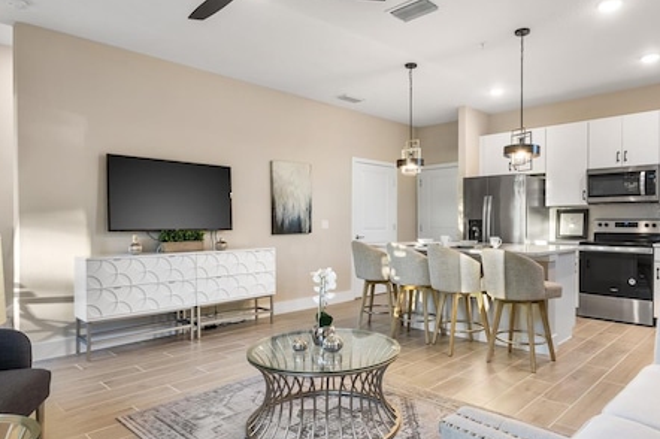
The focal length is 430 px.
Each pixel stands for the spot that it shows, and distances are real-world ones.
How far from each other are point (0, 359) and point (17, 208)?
2.12 meters

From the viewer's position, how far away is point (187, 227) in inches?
187

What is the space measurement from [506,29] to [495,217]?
2.73 m

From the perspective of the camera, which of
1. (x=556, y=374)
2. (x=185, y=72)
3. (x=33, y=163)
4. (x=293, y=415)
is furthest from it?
(x=185, y=72)

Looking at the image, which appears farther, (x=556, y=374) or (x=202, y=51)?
(x=202, y=51)

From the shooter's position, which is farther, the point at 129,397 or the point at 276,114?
the point at 276,114

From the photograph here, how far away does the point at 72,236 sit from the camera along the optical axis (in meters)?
4.17

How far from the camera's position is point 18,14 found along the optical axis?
3.78 metres

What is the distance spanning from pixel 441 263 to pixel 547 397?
1361mm

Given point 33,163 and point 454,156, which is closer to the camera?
point 33,163

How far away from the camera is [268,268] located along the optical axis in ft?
16.3

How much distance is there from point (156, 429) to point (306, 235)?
361 centimetres

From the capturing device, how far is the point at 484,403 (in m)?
2.62

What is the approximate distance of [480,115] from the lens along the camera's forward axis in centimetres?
639

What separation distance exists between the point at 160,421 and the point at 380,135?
210 inches

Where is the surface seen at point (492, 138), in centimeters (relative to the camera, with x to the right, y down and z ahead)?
(242, -121, 610)

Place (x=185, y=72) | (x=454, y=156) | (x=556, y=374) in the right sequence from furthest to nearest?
(x=454, y=156), (x=185, y=72), (x=556, y=374)

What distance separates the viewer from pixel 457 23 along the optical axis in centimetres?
354

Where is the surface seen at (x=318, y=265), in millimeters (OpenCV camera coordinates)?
(-125, 647, 6068)

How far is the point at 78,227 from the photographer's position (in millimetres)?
4205

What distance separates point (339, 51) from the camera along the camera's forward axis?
14.0 ft

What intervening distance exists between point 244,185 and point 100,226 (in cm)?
158

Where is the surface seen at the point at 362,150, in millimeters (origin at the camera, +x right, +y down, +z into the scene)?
(533, -1078, 6627)
